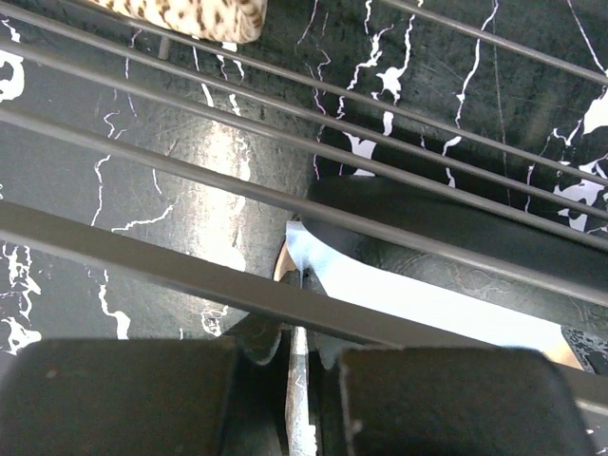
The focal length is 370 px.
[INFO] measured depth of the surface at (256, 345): 75 mm
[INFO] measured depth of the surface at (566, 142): 153 mm
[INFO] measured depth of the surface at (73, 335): 200 mm
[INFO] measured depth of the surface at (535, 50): 129 mm
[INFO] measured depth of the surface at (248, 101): 150 mm
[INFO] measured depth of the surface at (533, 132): 152 mm
